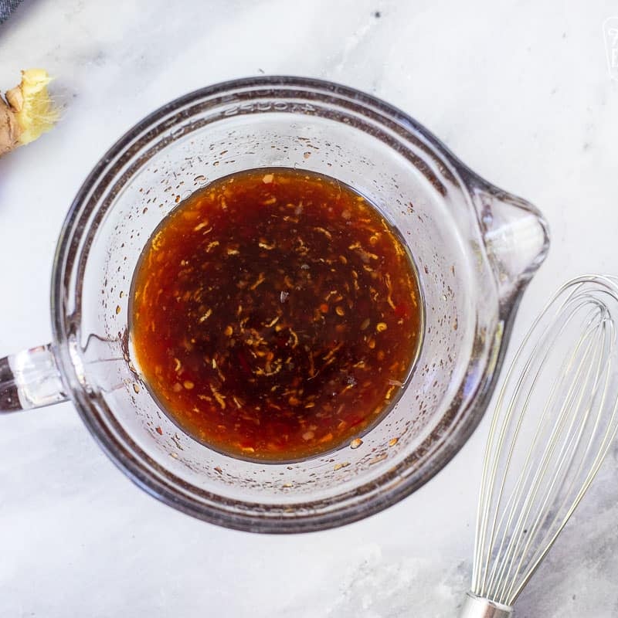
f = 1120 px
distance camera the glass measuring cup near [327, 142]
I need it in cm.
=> 48.3
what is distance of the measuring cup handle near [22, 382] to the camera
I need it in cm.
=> 44.9
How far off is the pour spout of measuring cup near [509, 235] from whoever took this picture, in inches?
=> 17.4
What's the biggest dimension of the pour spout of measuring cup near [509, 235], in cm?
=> 4.9
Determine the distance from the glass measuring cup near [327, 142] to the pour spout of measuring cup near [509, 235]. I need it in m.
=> 0.092
